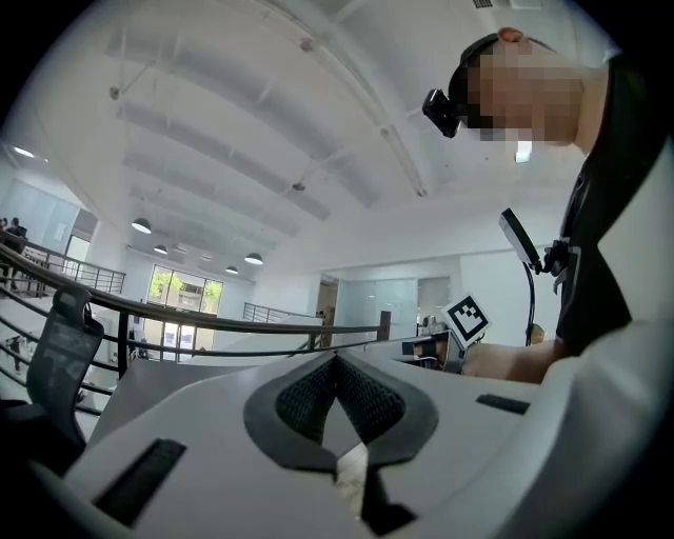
How far would I have to move to get from pixel (x=473, y=220) to pixel (x=392, y=325) in a straight line? [metres] -> 3.64
Camera-to-pixel (x=344, y=167) range? [metres] -> 2.73
What's the length of the vector from pixel (x=420, y=170) to pixel (x=326, y=152)? [metres] -> 1.66
Pixel (x=392, y=325) — depth? [metres] -> 4.66
What's the z-distance of pixel (x=326, y=152) from the camera? [metres] -> 2.47
Between pixel (x=269, y=199) and pixel (x=408, y=296), how far is it? [metres] -> 4.88
Check if pixel (x=473, y=220) is closer to camera than pixel (x=269, y=199). -> Yes
Camera distance of pixel (x=408, y=296)? [metres] -> 4.60
